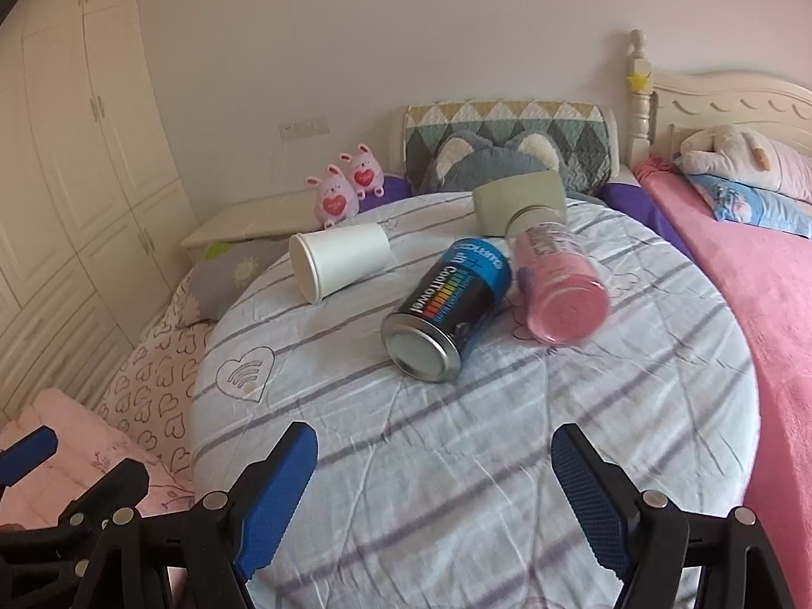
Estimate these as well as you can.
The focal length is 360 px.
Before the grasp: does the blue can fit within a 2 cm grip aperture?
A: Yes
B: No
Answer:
B: No
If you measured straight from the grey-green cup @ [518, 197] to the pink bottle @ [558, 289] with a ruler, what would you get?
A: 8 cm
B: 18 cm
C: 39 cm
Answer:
B: 18 cm
